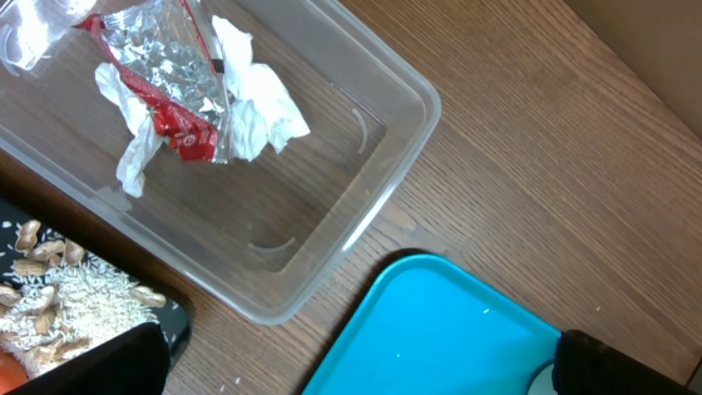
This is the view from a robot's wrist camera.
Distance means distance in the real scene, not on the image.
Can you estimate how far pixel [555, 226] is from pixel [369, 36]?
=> ~25.8 cm
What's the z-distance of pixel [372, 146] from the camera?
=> ~35.6 cm
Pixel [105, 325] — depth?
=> ~31.7 cm
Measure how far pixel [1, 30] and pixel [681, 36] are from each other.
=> ~54.6 cm
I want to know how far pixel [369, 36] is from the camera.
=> ~25.2 cm
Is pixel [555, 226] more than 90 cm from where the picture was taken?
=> no
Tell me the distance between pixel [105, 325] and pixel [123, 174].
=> ~12.6 cm
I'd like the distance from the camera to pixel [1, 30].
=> ~31.8 cm
